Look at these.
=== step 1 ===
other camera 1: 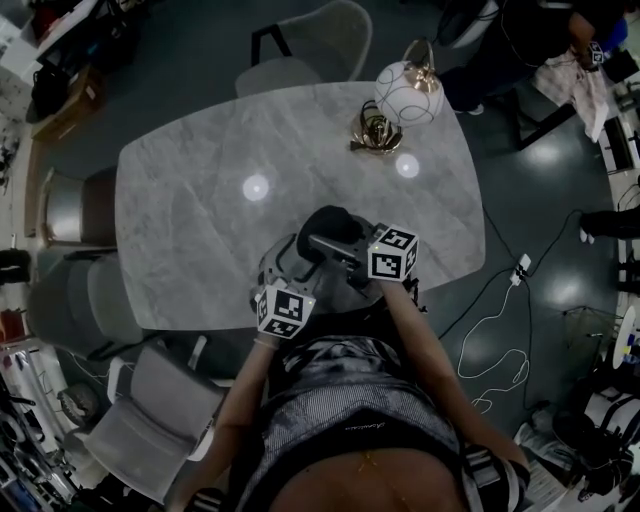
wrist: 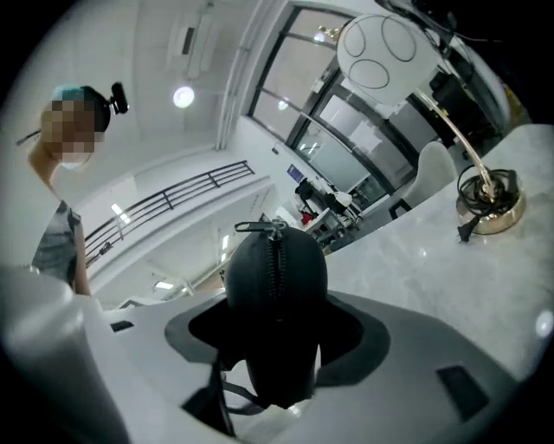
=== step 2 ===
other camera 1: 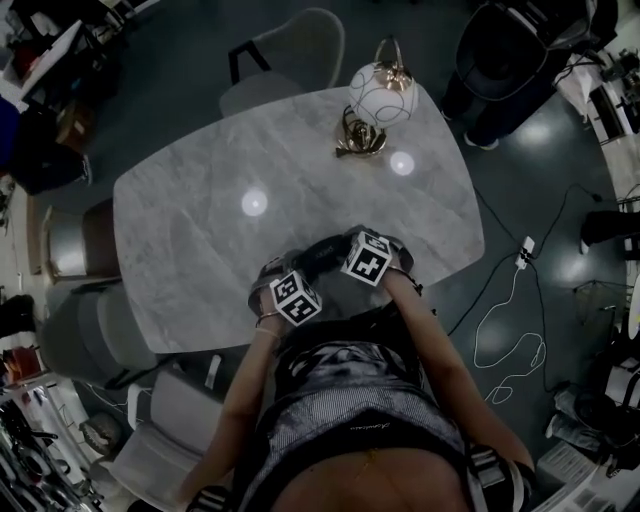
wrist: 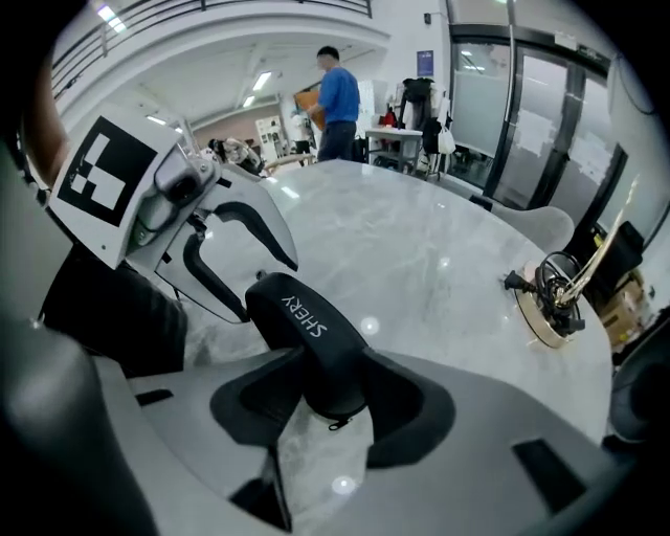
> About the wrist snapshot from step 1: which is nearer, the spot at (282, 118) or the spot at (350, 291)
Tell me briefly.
That's the spot at (350, 291).
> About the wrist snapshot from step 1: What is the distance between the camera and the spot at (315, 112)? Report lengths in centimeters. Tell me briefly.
Around 231 cm.
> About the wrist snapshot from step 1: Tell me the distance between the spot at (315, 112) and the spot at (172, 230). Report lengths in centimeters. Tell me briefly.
It's about 390 cm.
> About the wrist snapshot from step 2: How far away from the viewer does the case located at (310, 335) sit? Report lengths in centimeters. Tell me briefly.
That's 12 cm.
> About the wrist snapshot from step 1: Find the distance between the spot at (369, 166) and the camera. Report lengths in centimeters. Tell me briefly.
Approximately 225 cm.
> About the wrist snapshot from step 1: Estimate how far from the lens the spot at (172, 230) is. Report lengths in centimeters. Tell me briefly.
About 217 cm from the camera.
